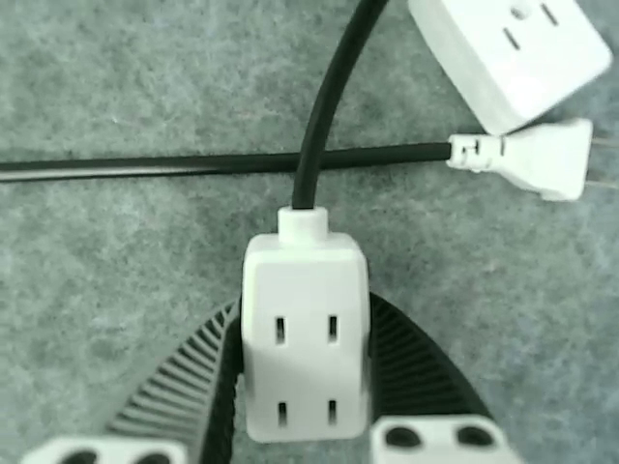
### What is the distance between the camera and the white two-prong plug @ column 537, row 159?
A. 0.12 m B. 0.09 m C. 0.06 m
A

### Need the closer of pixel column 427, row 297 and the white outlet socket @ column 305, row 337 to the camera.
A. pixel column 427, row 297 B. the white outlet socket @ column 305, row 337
B

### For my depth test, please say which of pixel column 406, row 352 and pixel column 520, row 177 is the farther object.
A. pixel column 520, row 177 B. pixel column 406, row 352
A

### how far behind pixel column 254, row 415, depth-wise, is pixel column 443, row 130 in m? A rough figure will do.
0.03 m.

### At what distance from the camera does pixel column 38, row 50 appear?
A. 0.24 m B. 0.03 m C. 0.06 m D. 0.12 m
D

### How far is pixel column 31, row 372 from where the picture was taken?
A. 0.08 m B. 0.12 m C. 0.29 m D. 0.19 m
B

